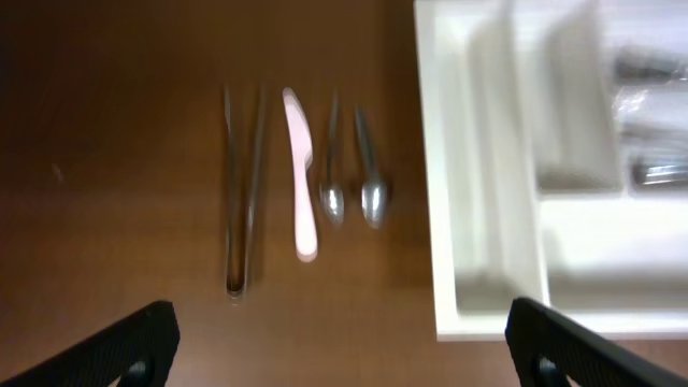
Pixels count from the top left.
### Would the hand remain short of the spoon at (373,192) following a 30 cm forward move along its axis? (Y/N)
N.

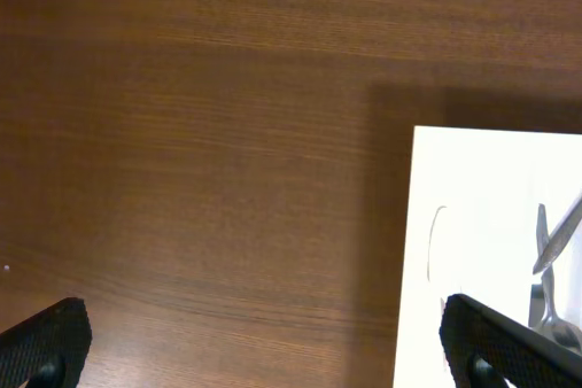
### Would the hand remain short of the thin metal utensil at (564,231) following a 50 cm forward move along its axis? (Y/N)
N.

